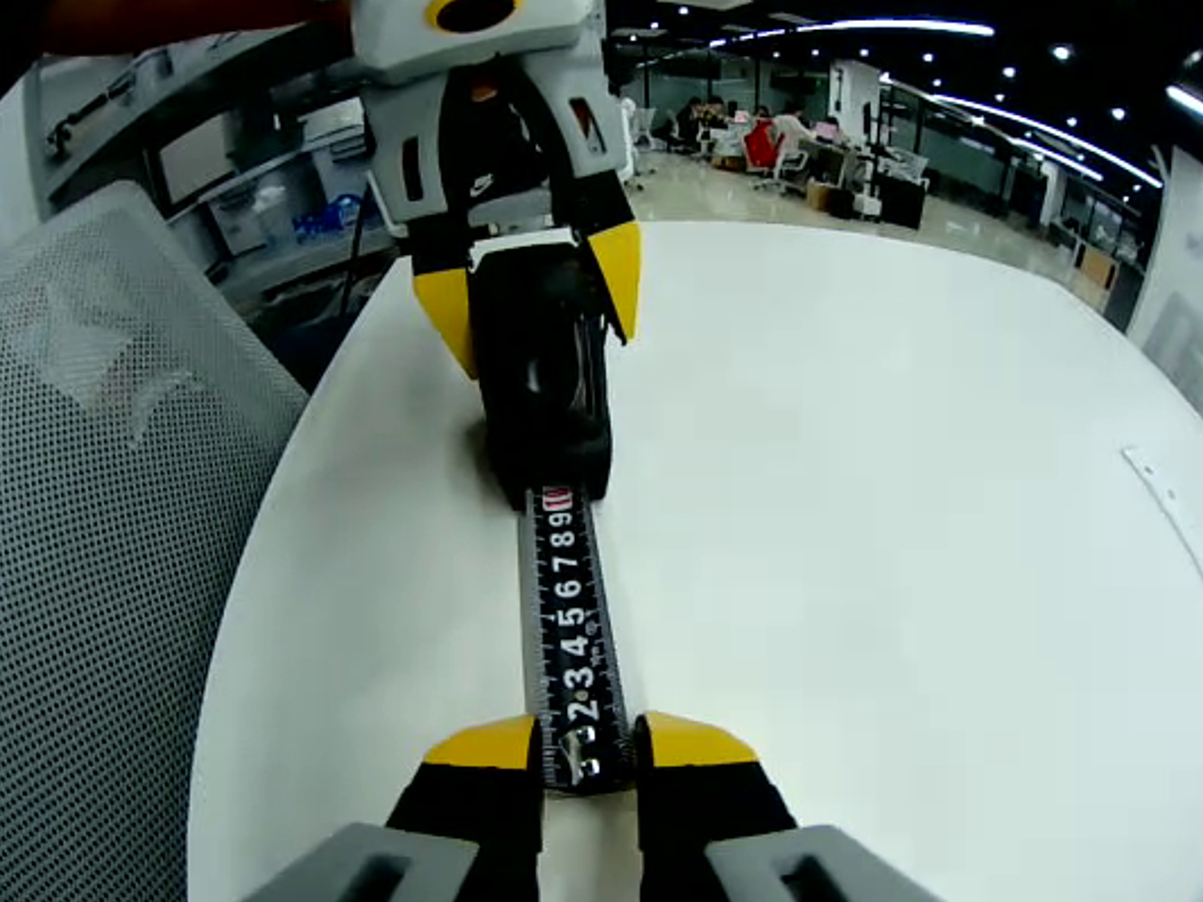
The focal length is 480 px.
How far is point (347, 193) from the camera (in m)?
0.893
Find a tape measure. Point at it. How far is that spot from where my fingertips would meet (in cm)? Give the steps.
Where the fingertips would meet: pixel (609, 711), depth ≈ 12.5 cm
Tape measure: pixel (582, 715), depth ≈ 12.0 cm
Ahead = object depth − fingertip depth = 12.0 − 12.5 = -0.5 cm
Right of the fingertips ≈ -0.8 cm
Down from the fingertips ≈ -0.2 cm
Total distance = √(ahead² + right² + down²) = √((-0.5)² + (-0.8)² + (-0.2)²) = 1.0 cm
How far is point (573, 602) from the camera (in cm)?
14.5
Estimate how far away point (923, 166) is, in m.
3.050
